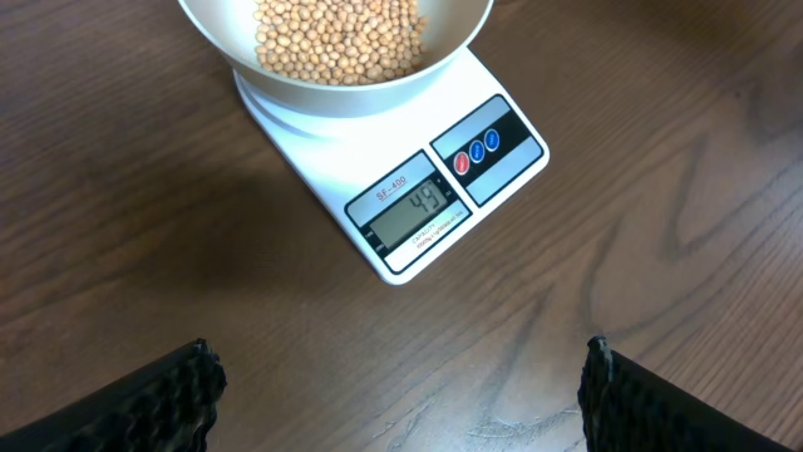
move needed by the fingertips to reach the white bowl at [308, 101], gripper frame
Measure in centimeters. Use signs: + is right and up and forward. -4.7, 3.9, 13.7
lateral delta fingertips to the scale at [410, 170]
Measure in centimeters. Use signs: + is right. 0.4
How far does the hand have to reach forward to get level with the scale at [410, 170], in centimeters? 18.8
